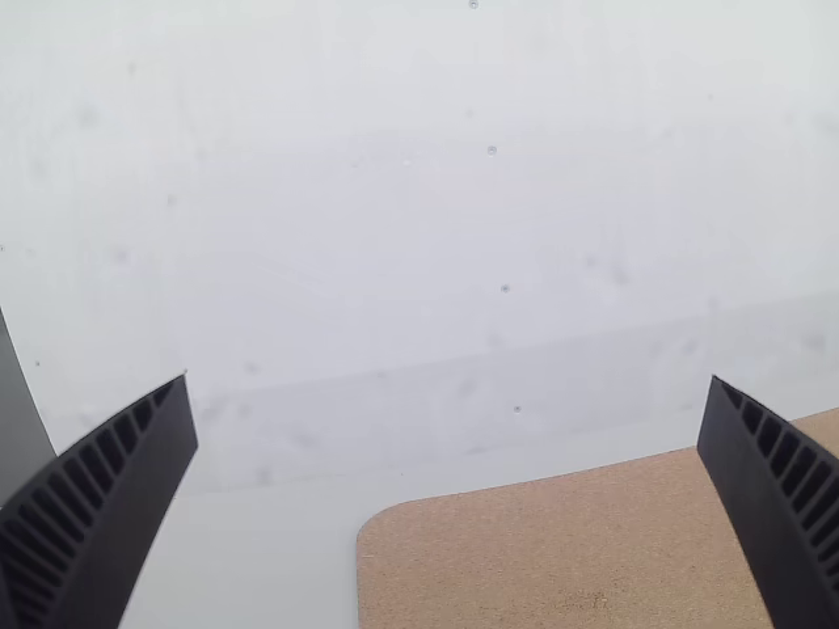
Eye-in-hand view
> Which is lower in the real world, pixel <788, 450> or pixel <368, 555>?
Pixel <368, 555>.
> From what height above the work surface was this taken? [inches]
12.4 inches.
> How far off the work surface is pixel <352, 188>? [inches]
5.1 inches.
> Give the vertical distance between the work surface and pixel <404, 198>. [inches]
4.4 inches.
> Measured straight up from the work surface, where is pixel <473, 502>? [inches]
0.0 inches.
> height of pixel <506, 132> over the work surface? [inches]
6.4 inches.
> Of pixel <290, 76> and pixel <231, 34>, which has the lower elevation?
Pixel <290, 76>.
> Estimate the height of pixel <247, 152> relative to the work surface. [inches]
7.2 inches.
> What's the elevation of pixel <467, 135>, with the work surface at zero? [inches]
6.4 inches.
